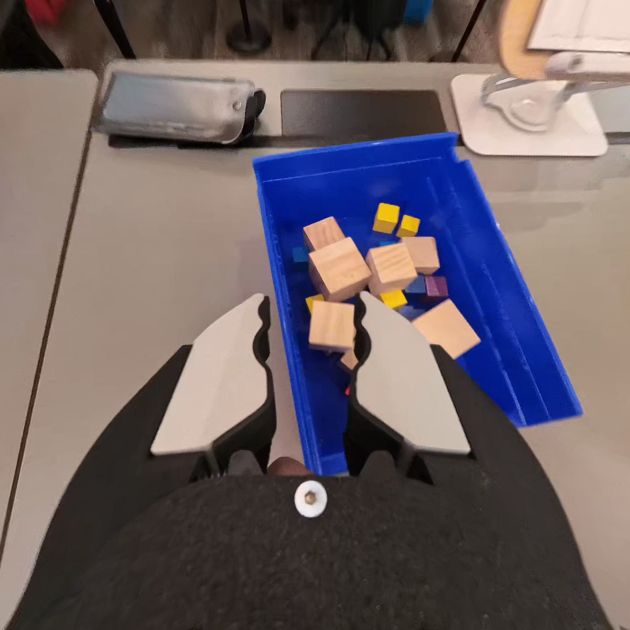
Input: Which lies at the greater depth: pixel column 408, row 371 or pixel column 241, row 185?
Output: Pixel column 241, row 185.
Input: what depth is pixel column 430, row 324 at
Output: 26.5 cm.
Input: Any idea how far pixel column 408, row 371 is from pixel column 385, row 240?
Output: 29.7 cm.
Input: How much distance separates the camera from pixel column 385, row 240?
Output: 34.8 cm.
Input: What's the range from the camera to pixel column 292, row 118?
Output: 40.3 cm.
